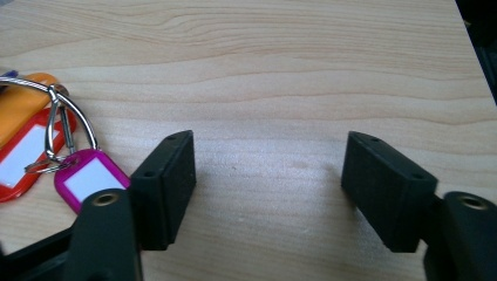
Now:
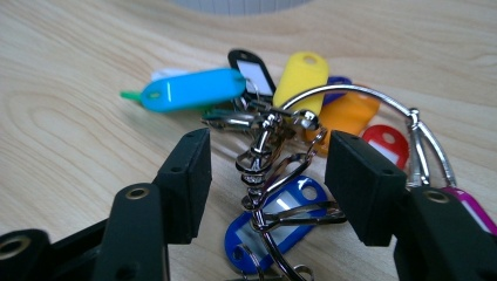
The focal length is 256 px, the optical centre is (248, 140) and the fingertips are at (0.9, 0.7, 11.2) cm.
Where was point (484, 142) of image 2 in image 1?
[151, 96]
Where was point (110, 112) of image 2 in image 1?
out of view
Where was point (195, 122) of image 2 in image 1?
out of view
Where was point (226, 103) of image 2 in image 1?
out of view
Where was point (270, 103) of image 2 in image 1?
out of view
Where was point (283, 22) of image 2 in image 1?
out of view
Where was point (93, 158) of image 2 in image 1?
out of view
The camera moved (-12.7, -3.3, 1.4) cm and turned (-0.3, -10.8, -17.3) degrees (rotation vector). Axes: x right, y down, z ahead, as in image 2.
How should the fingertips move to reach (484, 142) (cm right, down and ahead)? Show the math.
Same point in image 1: (151, 96)
Lens distortion: small
With the camera's turn undone = (151, 96) rotated by (0.3, 10.8, 17.3) degrees = (219, 78)
Shift in x = 219 − 484 = -265 px
Pixels from centre = 219 − 248 = -29 px
Depth = (focal length × move right − pixels from centre × move ahead) ÷ shift = (256 × (-12.7) − (-29) × 1.4) ÷ (-265) = (-3251.2 − (-40.6)) ÷ (-265) = -3210.6 ÷ (-265) = 12.1 cm
Right of the camera = (x − centre x) × depth ÷ focal length = (484 − 248) × 12.1 ÷ 256 = 11.2 cm
Down from the camera = (y − centre y) × depth ÷ focal length = (142 − 140) × 12.1 ÷ 256 = 0.1 cm
Offset = (right, down, depth) − fingertips = (11.2, 0.1, 12.1) − (0.9, 0.7, 11.2) = (10.3, -0.6, 0.9) cm
Between the fingers? no
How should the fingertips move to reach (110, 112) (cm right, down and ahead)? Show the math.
Same point in image 1: out of view, so can't triangulate
Depth by eye ≈ 13.7 cm
Right of the camera = (x − centre x) × depth ÷ focal length = (110 − 248) × 13.7 ÷ 256 = -7.4 cm
Down from the camera = (y − centre y) × depth ÷ focal length = (112 − 140) × 13.7 ÷ 256 = -1.5 cm
Offset = (right, down, depth) − fingertips = (-7.4, -1.5, 13.7) − (0.9, 0.7, 11.2) = (-8.3, -2.2, 2.5) cm
Between the fingers? no
